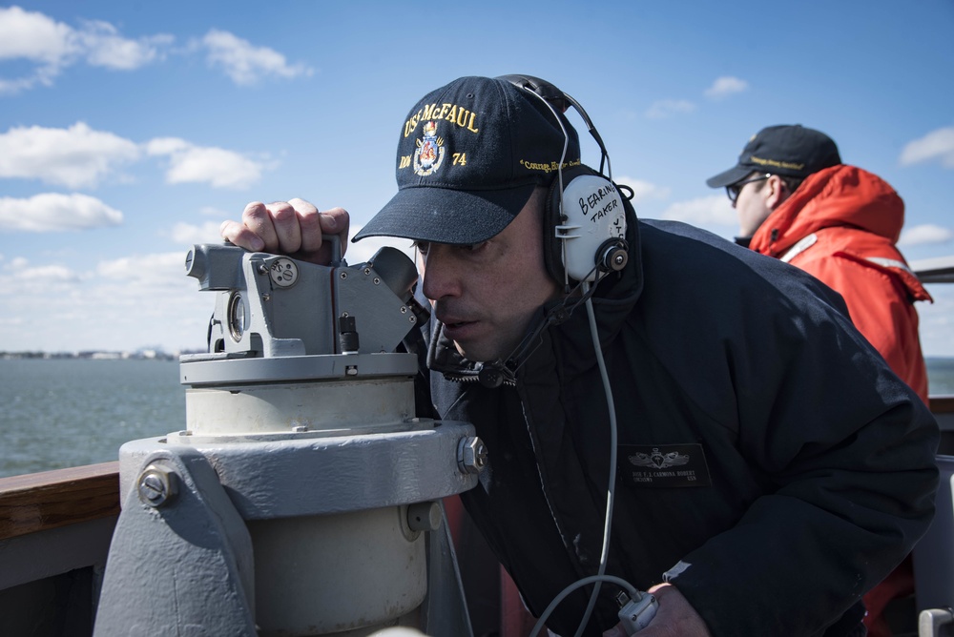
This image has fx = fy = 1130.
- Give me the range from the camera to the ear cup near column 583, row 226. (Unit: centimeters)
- Maybe 112.0 cm.
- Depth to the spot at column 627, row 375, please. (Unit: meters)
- Roughly 1.169 m from the viewpoint.
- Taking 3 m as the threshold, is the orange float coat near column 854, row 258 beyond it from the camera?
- nope
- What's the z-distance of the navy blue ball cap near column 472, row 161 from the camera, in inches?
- Roughly 43.3 in from the viewpoint.
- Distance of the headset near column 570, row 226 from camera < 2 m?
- yep
